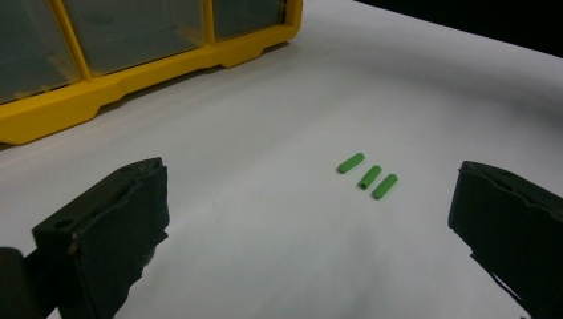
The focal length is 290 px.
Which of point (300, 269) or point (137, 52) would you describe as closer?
point (300, 269)

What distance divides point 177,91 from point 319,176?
15.9cm

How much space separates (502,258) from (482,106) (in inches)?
11.47

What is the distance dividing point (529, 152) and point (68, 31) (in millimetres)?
375

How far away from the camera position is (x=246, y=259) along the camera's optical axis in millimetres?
150

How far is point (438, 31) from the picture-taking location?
1.602 ft

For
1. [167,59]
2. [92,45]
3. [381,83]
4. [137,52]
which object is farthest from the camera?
[381,83]

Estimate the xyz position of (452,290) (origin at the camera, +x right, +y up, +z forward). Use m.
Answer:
(0.090, -0.068, 0.148)

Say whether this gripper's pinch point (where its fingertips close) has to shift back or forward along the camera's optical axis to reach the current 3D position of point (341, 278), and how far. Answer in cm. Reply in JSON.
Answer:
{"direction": "forward", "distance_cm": 3.5}

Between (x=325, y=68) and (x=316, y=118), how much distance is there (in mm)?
110

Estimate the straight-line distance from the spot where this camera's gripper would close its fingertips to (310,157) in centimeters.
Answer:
10.4

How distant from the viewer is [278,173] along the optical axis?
20.0 centimetres

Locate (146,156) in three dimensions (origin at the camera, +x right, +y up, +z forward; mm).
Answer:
(-93, 2, 200)

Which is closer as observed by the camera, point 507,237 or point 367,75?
point 507,237

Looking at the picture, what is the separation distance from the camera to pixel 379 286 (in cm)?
14.6

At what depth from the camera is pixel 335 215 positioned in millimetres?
177

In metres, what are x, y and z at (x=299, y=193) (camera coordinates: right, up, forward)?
(0.013, -0.022, 0.188)

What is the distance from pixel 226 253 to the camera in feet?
0.497

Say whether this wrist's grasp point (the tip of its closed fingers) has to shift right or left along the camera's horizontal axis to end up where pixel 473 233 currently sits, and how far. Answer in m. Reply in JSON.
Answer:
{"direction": "right", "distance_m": 0.043}

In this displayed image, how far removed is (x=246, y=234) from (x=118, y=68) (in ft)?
0.587

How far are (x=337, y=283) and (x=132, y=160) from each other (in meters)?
0.153

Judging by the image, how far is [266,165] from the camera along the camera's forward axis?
204 mm

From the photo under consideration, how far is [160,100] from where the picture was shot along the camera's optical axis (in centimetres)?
25.3

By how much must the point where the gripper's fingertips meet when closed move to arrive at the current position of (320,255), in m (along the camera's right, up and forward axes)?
(0.011, -0.046, 0.043)

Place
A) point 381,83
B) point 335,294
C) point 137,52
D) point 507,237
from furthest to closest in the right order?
point 381,83 → point 137,52 → point 335,294 → point 507,237

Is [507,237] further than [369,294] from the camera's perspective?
No

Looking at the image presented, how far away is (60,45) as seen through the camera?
19.7 centimetres
